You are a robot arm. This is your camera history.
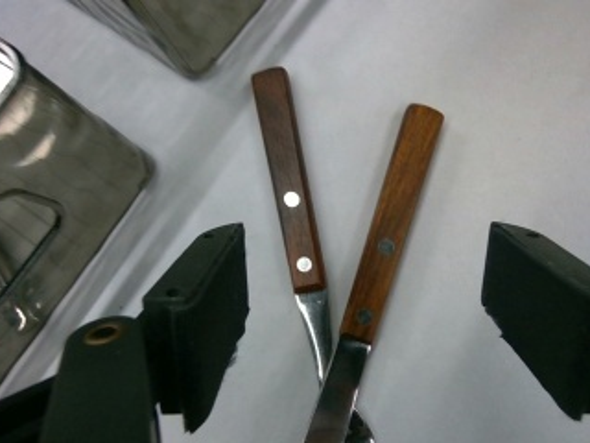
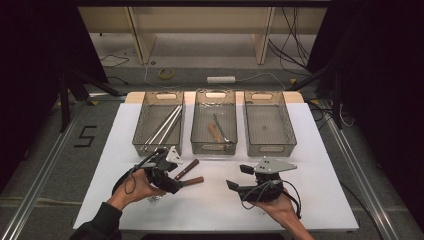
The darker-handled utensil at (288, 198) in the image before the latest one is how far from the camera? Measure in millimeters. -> Looks like 163 mm.
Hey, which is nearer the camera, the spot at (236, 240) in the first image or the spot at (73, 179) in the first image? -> Pretty sure it's the spot at (236, 240) in the first image.
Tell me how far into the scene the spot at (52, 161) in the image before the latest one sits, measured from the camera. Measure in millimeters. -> 136 mm, roughly.
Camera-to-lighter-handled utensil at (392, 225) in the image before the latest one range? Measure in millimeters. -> Roughly 153 mm from the viewpoint.
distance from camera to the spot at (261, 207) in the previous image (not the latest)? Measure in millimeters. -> 175 mm from the camera.
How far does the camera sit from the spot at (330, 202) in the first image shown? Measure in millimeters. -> Around 169 mm.
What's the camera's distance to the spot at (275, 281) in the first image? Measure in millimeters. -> I'd say 167 mm.
